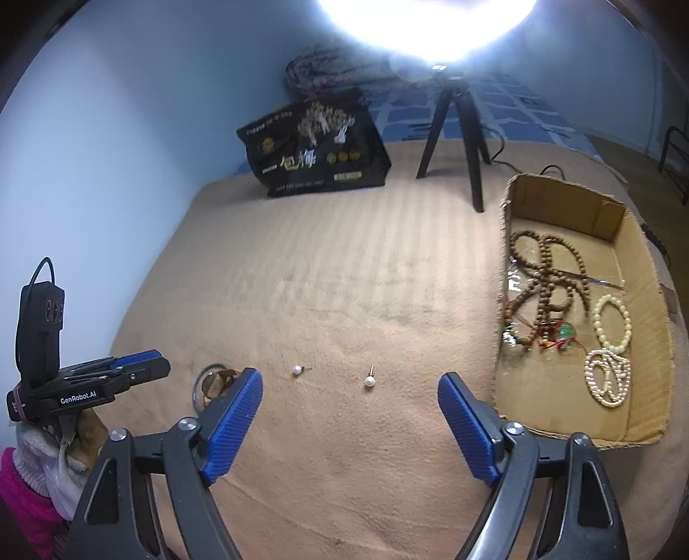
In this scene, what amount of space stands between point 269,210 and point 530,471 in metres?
0.488

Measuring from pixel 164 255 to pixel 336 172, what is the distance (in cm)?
43.7

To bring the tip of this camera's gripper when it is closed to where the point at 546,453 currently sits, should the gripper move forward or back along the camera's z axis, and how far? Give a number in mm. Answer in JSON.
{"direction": "back", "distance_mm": 75}

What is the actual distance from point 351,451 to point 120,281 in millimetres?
595

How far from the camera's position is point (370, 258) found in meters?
0.308

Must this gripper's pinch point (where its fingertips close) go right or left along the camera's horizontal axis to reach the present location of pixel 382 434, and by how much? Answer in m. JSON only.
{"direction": "right", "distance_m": 0.028}

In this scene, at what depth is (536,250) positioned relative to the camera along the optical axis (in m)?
0.231

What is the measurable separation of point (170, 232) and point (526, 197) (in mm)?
733

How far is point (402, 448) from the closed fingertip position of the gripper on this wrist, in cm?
10.9

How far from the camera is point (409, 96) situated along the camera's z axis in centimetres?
69.6

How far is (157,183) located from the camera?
49.0 centimetres

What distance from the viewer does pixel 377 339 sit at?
0.812ft

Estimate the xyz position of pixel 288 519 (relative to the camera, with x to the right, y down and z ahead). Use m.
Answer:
(-0.052, 0.195, 0.171)

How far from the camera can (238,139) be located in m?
0.703

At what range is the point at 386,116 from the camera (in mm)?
613

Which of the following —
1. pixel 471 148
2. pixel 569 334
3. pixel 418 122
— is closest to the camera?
pixel 569 334

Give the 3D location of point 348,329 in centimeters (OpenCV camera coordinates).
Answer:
(0.1, 3.0, 26.3)

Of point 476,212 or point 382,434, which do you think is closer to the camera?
point 382,434

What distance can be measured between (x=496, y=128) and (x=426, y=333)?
1.771 ft

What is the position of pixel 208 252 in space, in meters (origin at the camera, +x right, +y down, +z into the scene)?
(-0.254, -0.086, 0.435)

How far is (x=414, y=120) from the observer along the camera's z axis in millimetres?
553

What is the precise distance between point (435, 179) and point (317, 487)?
421 millimetres

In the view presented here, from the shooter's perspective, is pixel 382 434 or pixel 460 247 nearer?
pixel 382 434

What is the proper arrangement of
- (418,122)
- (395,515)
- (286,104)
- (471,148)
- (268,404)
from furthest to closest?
(286,104), (418,122), (471,148), (268,404), (395,515)

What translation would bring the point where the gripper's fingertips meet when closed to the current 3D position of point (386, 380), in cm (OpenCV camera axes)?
(3.4, 3.4, 9.3)

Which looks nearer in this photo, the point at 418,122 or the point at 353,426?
the point at 353,426

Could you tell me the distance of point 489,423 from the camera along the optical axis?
0.236ft
